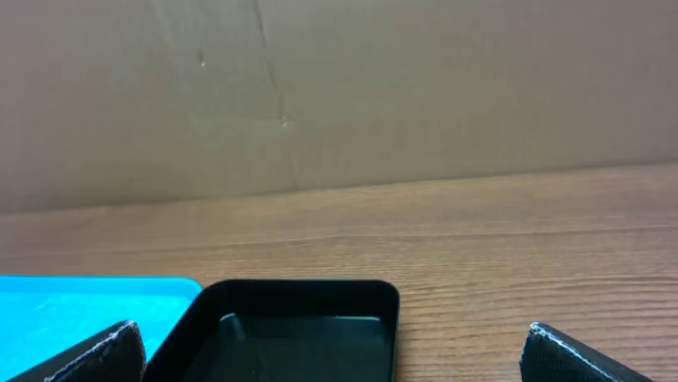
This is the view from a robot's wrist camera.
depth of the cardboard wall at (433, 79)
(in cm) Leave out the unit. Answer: 55.5
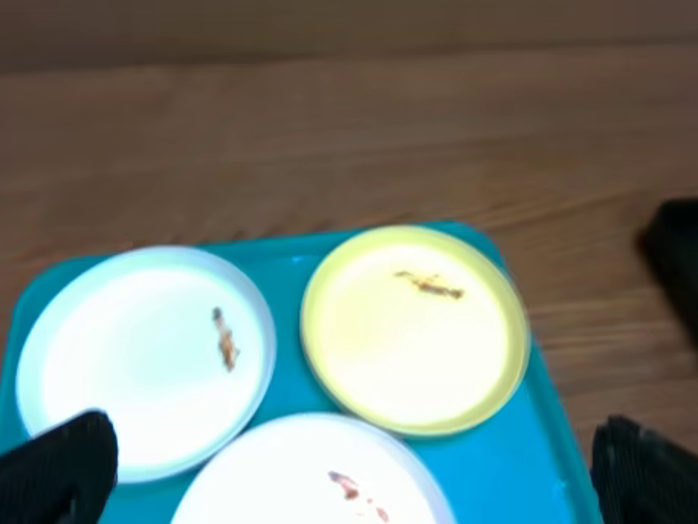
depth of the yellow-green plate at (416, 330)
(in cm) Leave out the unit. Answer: 42.5
